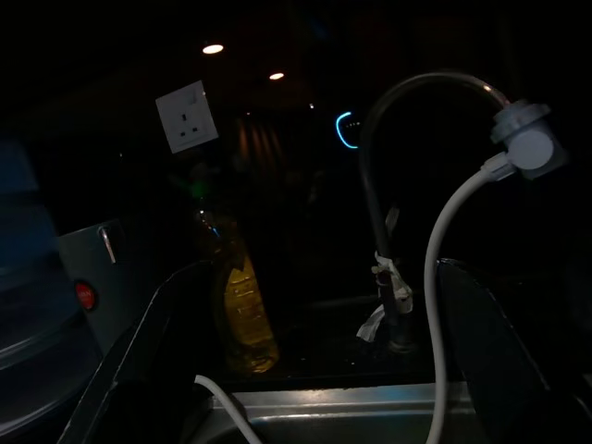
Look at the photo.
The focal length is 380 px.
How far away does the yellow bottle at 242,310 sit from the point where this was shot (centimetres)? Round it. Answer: approx. 49 centimetres
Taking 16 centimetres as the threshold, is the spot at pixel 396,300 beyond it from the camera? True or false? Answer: true
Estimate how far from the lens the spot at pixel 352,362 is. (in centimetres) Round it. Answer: approx. 46 centimetres
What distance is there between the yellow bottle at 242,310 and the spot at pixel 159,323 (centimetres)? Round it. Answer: approx. 43 centimetres
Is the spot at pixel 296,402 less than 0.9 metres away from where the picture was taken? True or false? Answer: true
